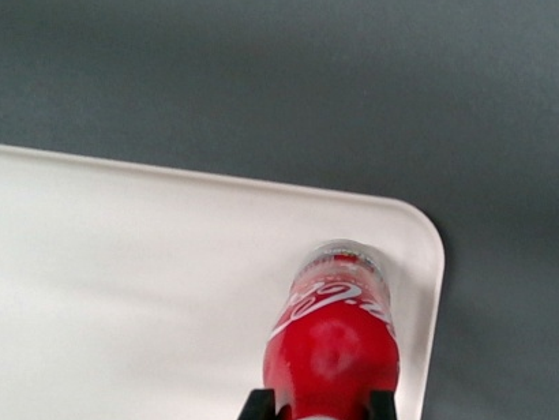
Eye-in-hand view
Locate the coke bottle with one point.
(330,348)
